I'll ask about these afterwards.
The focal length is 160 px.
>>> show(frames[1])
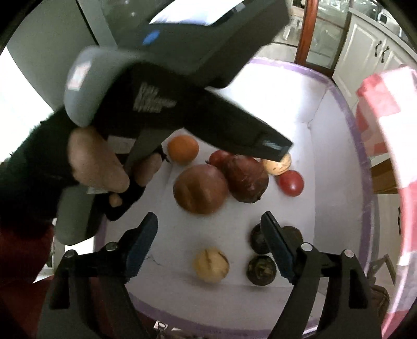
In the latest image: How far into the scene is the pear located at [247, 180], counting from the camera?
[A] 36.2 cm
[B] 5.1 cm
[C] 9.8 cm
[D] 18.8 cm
D
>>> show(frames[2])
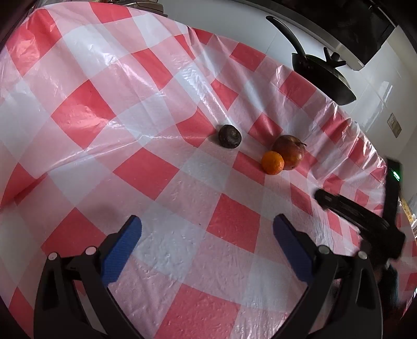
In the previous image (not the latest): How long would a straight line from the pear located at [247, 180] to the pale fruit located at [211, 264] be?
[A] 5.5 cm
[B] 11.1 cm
B
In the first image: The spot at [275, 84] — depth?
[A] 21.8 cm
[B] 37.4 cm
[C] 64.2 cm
A
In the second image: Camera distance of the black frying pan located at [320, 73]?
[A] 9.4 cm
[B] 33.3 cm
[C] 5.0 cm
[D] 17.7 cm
B
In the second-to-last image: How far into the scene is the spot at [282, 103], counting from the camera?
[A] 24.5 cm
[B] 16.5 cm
A
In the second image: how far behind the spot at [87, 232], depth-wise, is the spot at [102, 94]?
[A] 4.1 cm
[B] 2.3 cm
B
